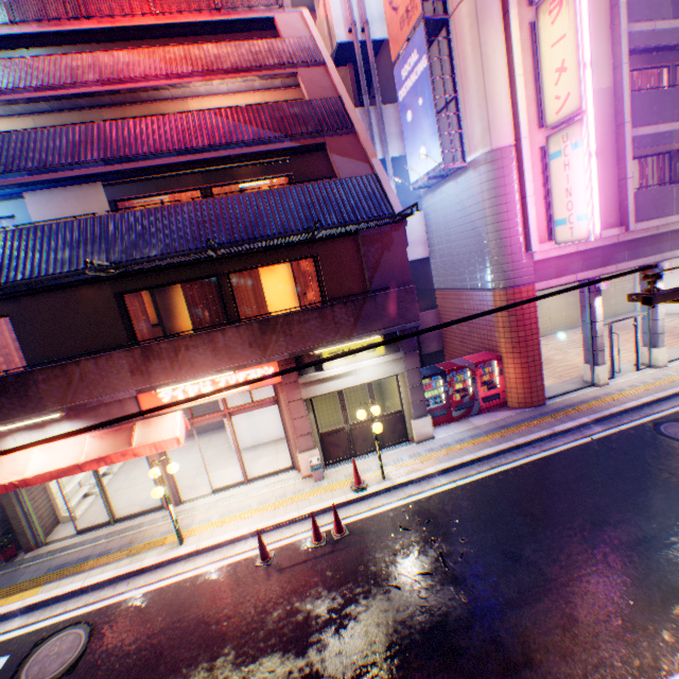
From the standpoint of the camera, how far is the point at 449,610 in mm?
6254

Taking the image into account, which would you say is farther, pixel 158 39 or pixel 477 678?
pixel 158 39

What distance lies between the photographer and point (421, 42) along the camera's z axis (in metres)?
11.3

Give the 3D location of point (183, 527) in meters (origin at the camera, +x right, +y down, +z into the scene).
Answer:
(-4.52, 5.44, 9.81)

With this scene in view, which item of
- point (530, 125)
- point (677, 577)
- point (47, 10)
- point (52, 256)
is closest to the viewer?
point (677, 577)

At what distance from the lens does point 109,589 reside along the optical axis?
836 cm

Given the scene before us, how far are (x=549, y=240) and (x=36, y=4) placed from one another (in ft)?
68.0

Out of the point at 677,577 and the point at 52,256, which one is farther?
the point at 52,256

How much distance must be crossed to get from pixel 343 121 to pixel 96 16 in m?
11.2

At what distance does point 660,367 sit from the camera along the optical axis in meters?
13.6

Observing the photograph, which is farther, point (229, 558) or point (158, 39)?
point (158, 39)

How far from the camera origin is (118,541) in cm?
979

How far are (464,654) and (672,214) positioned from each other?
614 inches

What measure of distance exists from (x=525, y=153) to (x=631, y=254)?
5.91 meters

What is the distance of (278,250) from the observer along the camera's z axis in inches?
405

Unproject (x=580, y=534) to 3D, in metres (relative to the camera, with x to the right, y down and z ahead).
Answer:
(5.15, 4.16, 7.25)

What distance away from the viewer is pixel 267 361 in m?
9.38

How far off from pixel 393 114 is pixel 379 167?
6.58 meters

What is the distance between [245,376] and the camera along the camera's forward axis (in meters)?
10.3

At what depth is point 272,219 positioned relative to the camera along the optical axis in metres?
9.30

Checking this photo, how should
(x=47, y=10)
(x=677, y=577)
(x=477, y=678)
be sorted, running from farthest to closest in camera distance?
(x=47, y=10) → (x=677, y=577) → (x=477, y=678)

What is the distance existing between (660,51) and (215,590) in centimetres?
2297

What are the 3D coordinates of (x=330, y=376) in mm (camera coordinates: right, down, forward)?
(-285, 1156, 10727)
